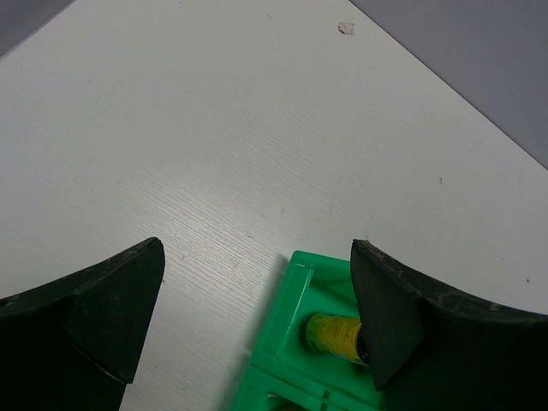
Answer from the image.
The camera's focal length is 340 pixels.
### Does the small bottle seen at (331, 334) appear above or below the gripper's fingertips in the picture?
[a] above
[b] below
b

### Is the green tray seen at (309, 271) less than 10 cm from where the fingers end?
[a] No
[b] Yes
a

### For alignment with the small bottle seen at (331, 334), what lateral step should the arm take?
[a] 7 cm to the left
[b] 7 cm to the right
b

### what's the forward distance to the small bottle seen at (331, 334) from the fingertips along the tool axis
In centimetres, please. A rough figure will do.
3 cm

